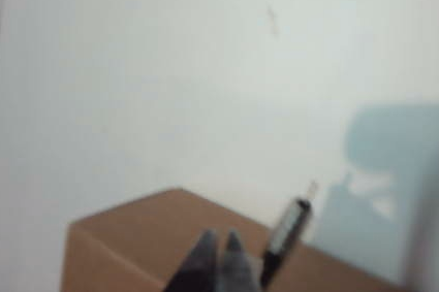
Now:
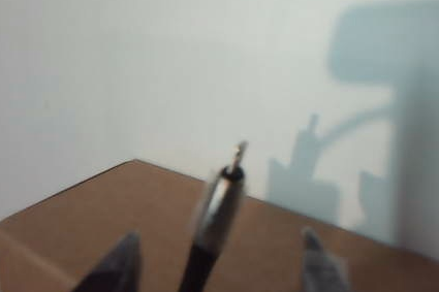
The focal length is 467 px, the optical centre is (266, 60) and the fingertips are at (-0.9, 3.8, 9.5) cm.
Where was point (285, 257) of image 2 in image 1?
[315, 282]
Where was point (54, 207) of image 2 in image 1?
[121, 216]
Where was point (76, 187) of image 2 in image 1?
[136, 203]
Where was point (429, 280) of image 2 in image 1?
out of view
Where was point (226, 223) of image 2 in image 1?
[294, 239]
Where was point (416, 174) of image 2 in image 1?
[427, 233]
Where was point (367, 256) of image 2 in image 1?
[380, 291]
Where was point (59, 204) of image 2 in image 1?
[124, 214]
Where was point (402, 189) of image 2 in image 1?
[414, 242]
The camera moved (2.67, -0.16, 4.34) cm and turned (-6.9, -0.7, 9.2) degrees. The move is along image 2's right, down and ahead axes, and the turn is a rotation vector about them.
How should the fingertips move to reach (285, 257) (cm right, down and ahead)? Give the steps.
In image 1: (315, 282)
Lens distortion: small
Corrected for the turn = (315, 282) rotated by (6.9, 0.7, -9.2) degrees = (347, 207)
Parallax in x = 347 - 285 = 62 px
Pixels from centre = 347 - 266 = 81 px
Depth = (focal length * move right - pixels from centre * move ahead) / parallax = (467 * 2.67 - 81 * 4.34) / 62 = (1246.89 - 351.54) / 62 = 895.35 / 62 = 14.4 cm
Right of the camera = (x - centre x) * depth / focal length = (285 - 266) * 14.4 / 467 = 0.6 cm
Down from the camera = (y - centre y) * depth / focal length = (257 - 60) * 14.4 / 467 = 6.1 cm
Offset = (right, down, depth) - fingertips = (0.6, 6.1, 14.4) - (-0.9, 3.8, 9.5) = (1.5, 2.3, 4.9) cm
Between the fingers? no
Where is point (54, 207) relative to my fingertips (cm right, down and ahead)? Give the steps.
In image 1: (121, 216)
Lens distortion: small
Corrected for the turn = (121, 216) rotated by (6.9, 0.7, -9.2) degrees = (153, 175)
Parallax in x = 153 - 54 = 99 px
Pixels from centre = 153 - 266 = -113 px
Depth = (focal length * move right - pixels from centre * move ahead) / parallax = (467 * 2.67 - (-113) * 4.34) / 99 = (1246.89 - (-490.42)) / 99 = 1737.31 / 99 = 17.5 cm
Right of the camera = (x - centre x) * depth / focal length = (54 - 266) * 17.5 / 467 = -7.9 cm
Down from the camera = (y - centre y) * depth / focal length = (207 - 60) * 17.5 / 467 = 5.5 cm
Offset = (right, down, depth) - fingertips = (-7.9, 5.5, 17.5) - (-0.9, 3.8, 9.5) = (-7.0, 1.7, 8.0) cm
Between the fingers? no
